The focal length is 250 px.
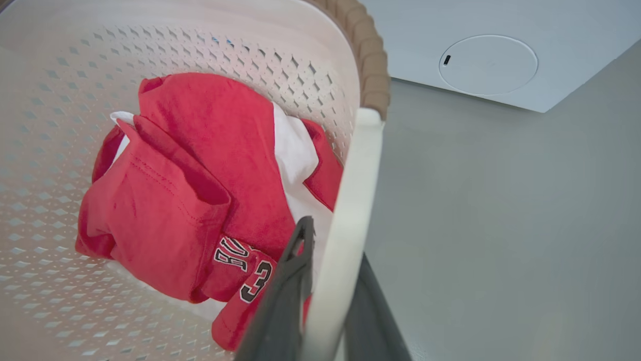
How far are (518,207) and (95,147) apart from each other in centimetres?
36.9

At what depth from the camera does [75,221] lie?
21.9cm

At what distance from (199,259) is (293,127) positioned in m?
0.11

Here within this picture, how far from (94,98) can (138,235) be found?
0.14 m

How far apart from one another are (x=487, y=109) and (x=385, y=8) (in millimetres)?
117

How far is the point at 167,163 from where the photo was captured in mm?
175

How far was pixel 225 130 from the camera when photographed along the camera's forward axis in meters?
0.19

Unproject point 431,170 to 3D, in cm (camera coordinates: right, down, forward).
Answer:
(9.4, -0.8, 21.5)

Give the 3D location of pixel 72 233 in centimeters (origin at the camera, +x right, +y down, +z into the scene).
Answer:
(-21.8, 4.7, 21.4)

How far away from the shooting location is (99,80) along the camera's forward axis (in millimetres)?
208

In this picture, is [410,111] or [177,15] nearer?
[177,15]

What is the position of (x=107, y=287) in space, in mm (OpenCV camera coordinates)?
(-172, 87, 198)

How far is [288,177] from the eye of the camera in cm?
18.1

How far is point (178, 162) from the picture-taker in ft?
0.59

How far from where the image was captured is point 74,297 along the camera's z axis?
178mm

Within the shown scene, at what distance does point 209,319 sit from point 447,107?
265 millimetres

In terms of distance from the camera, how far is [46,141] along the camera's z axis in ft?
0.66

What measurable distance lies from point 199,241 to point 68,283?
0.399 feet

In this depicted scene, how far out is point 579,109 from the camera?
0.20 meters
